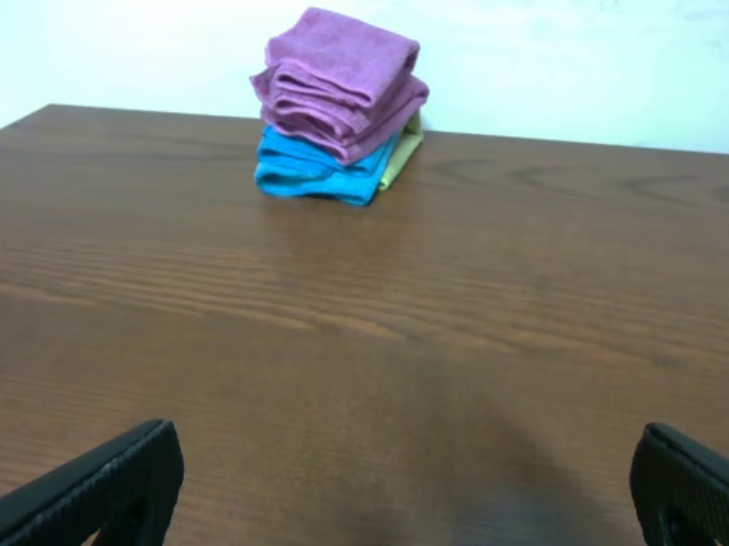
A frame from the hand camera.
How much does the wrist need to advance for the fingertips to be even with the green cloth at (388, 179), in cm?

40.6

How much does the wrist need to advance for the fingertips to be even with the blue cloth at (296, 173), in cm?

37.5

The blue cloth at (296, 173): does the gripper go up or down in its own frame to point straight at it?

down

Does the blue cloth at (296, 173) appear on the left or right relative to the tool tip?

left

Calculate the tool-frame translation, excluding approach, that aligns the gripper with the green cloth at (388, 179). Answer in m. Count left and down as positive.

+0.015, +0.059

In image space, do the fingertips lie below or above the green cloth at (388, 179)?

below

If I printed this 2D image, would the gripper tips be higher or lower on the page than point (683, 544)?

higher

